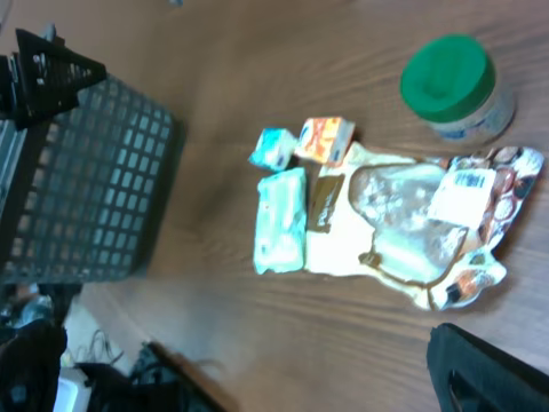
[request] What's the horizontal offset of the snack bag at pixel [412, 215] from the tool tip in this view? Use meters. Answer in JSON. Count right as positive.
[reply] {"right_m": 0.144}
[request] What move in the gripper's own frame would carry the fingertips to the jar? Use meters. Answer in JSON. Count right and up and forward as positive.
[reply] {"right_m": 0.152, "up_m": 0.033, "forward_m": 0.218}
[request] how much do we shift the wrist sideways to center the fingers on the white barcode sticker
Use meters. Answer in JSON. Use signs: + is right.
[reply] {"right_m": 0.168}
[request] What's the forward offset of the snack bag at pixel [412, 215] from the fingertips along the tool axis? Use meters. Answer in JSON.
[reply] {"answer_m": 0.232}
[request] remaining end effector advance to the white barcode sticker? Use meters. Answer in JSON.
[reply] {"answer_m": 0.206}
